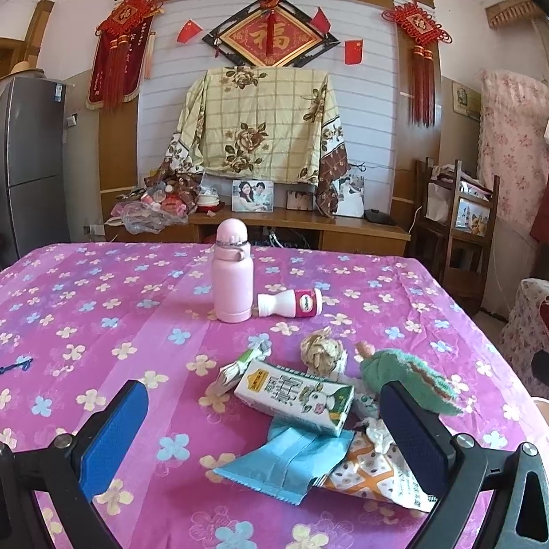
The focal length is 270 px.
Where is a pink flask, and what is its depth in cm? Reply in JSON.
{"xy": [231, 259], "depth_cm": 41.2}
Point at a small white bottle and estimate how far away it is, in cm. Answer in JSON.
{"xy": [290, 303], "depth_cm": 46.1}
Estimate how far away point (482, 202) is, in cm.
112.6
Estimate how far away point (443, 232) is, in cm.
126.8
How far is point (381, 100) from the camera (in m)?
1.289
